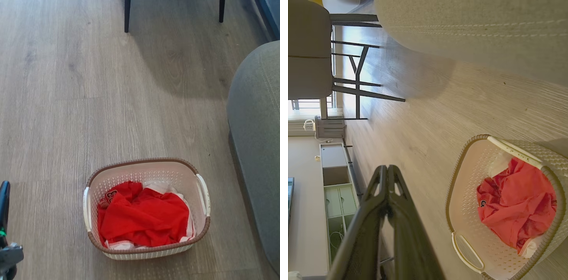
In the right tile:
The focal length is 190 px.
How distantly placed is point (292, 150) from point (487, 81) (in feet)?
10.627

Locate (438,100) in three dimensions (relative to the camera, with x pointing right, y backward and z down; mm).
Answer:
(39, -829, -168)

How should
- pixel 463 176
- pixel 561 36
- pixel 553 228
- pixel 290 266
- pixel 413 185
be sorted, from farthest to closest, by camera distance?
pixel 290 266, pixel 413 185, pixel 463 176, pixel 553 228, pixel 561 36

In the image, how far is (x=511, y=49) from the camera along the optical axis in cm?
17.2

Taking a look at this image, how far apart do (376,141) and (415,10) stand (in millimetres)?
1504

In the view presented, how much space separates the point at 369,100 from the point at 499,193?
5.189ft

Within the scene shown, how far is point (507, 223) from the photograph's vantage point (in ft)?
1.499

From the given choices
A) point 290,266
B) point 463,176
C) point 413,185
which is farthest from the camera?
point 290,266

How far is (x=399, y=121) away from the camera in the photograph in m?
1.208

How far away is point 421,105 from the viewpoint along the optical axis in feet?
3.116

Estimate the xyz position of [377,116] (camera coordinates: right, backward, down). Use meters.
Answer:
(-0.430, -1.603, -0.202)

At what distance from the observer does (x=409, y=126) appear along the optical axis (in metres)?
1.080

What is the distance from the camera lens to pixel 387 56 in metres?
1.320

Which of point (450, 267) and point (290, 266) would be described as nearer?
point (450, 267)

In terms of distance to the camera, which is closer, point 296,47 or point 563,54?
point 563,54

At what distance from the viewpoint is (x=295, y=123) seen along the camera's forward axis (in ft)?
9.834

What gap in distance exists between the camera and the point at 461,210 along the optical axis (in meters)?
0.539

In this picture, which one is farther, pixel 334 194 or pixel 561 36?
pixel 334 194

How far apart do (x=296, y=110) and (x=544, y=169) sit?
12.307ft

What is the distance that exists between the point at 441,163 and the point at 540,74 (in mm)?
668

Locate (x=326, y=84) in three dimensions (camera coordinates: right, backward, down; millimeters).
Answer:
(-494, -858, -276)

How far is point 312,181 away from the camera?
232.8cm

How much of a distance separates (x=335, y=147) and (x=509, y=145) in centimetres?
263.8
